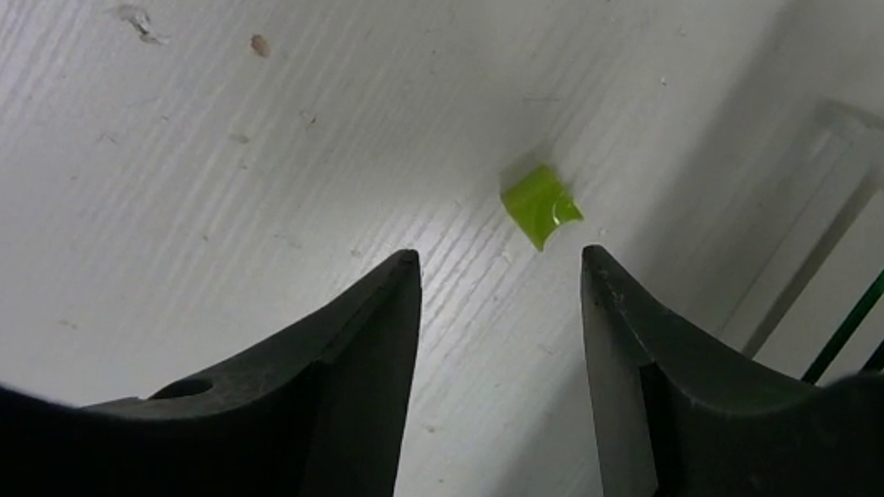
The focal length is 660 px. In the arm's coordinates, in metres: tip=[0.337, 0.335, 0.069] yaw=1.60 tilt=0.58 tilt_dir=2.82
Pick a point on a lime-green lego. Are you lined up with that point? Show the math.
Lime-green lego: at (540, 203)
Where the gripper would land: (473, 203)
Offset right in the image ≈ 0.017 m
Offset up in the image ≈ 0.002 m
Image right, in the arm's axes = (cos(yaw), sin(yaw)) = (cos(1.60), sin(1.60)) = (-0.029, 1.000)
Image up, in the arm's axes = (-sin(yaw), cos(yaw)) = (-1.000, -0.029)
Move = offset right * image right + offset up * image up = 0.017 * (-0.029, 1.000) + 0.002 * (-1.000, -0.029) = (-0.002, 0.017) m
Goal = tip + move = (0.337, 0.335) + (-0.002, 0.017) = (0.335, 0.352) m
Distance to move = sqrt((-0.002)^2 + 0.017^2) = 0.017 m
Lined up (within 0.02 m)? 0.017 < 0.02, so yes
